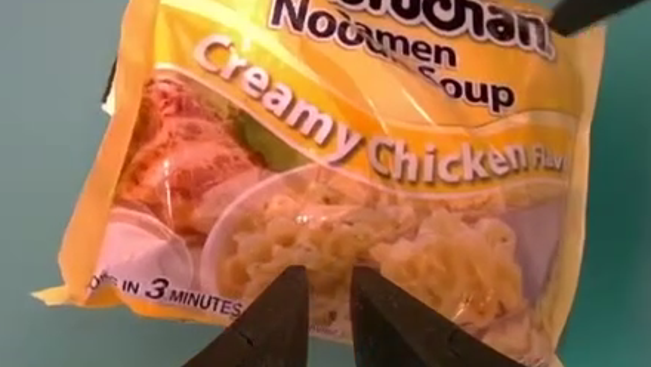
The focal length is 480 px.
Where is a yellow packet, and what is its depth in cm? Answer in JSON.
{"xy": [349, 125], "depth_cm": 10.0}
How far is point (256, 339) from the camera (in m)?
0.070
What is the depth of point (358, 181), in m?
0.101
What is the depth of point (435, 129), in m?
0.106
